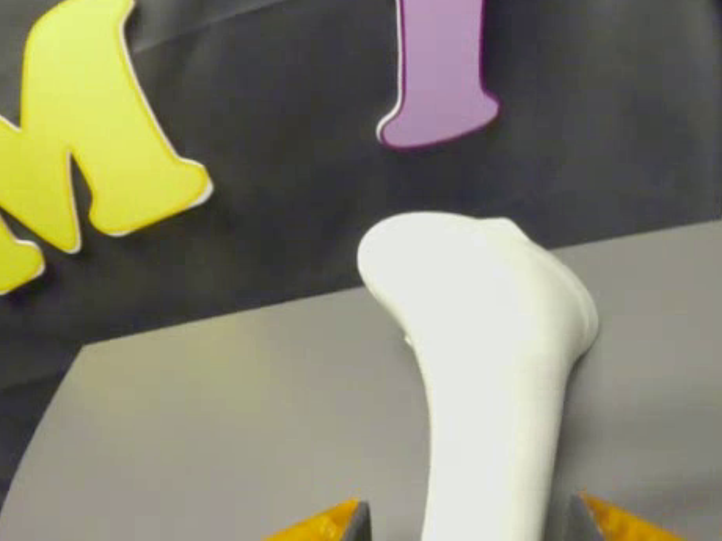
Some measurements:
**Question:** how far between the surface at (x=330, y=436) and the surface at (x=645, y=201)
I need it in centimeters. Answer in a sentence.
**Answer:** That's roughly 59.1 cm.

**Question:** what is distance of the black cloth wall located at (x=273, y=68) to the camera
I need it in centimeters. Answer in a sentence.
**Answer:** It's about 48.7 cm away.

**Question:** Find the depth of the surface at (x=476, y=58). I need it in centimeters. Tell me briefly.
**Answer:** 53.6 cm.

